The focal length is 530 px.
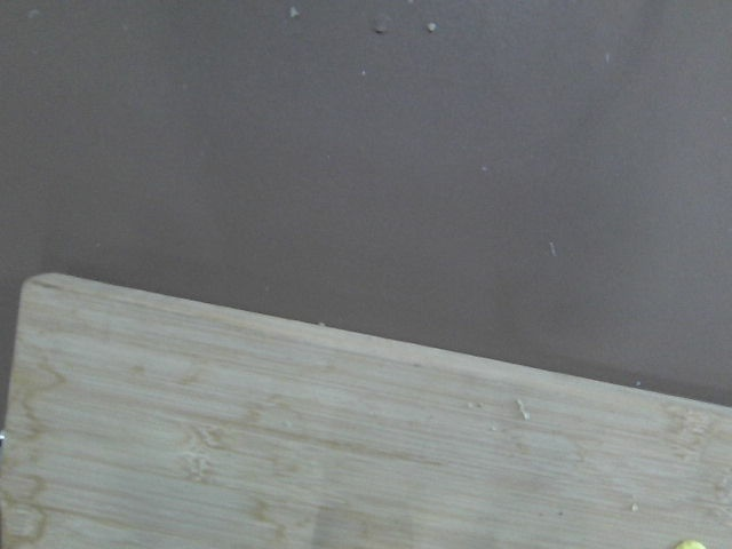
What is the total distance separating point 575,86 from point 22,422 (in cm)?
23.9

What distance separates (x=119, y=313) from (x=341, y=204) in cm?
8.9

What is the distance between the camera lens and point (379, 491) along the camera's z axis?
19.6 centimetres

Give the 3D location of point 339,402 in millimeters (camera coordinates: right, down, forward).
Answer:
(-10, 47, 192)

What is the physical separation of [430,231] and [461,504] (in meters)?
0.103

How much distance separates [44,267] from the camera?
202 mm

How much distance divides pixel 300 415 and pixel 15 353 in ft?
0.344

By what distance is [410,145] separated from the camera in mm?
199

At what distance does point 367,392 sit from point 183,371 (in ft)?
0.219

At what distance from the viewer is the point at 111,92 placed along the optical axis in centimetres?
19.6

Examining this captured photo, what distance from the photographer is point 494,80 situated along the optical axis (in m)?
0.197

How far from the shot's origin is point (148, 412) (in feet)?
0.632

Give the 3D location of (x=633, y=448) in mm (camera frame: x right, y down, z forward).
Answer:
(98, 65, 194)

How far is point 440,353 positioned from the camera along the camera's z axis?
0.196 metres

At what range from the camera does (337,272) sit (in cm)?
20.4

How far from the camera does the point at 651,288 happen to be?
0.675ft

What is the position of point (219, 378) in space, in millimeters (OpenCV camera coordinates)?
(-54, 38, 191)
